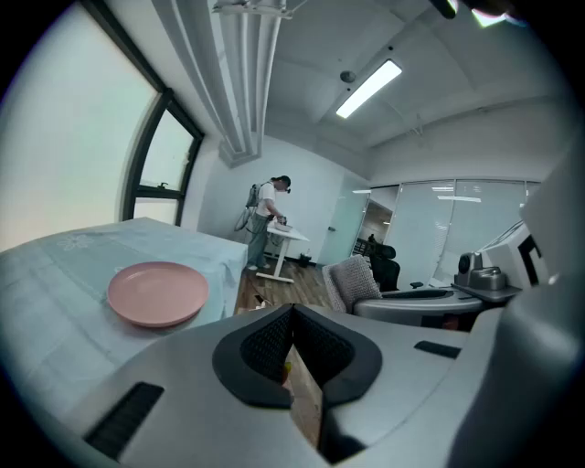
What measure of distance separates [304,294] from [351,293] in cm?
199.4

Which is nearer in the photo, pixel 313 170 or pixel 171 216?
pixel 171 216

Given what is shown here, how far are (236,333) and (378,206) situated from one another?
396.3 cm

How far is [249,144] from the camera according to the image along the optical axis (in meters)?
2.143

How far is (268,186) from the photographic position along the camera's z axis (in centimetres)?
190.3

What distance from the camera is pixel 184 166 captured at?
1.400 m

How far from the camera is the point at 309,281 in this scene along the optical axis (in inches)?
94.68

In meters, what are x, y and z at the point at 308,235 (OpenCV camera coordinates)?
(0.352, 0.018, 2.995)

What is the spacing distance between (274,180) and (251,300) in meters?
1.675

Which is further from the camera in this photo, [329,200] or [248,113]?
[329,200]

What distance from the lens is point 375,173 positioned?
2.928m

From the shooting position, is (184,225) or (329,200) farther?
(329,200)

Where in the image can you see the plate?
[156, 293]

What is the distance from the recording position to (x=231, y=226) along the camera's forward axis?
2.602m

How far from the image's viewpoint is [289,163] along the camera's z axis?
2.640 m

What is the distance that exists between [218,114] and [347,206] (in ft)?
9.760

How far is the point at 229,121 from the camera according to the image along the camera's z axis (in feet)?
4.726

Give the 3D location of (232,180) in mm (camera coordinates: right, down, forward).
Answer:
(-1164, -1056, 2472)
